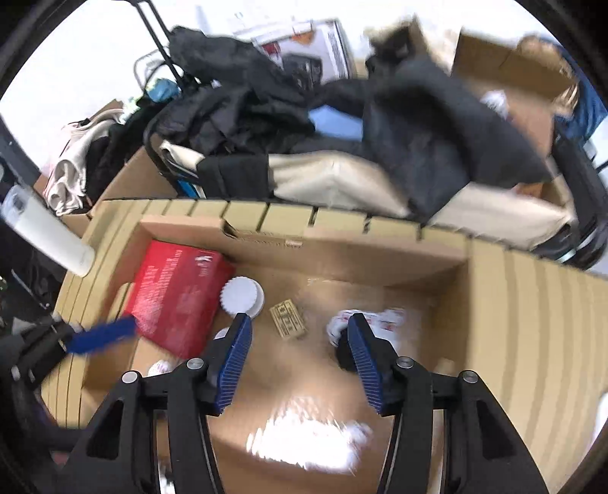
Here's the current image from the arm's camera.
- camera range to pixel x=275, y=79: 41.2 cm
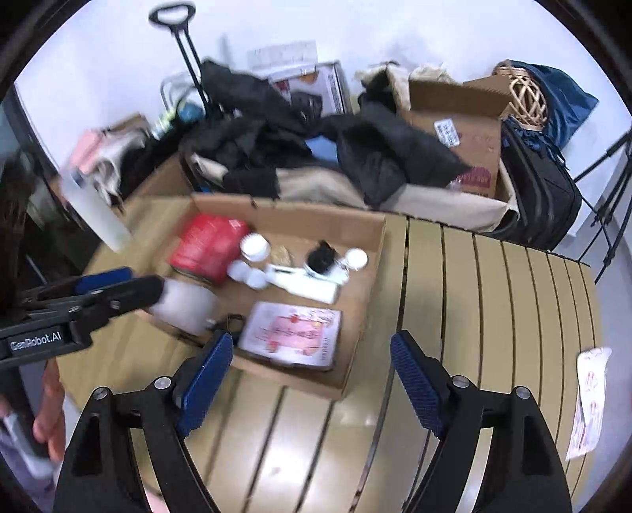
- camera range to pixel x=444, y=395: 6.7 cm
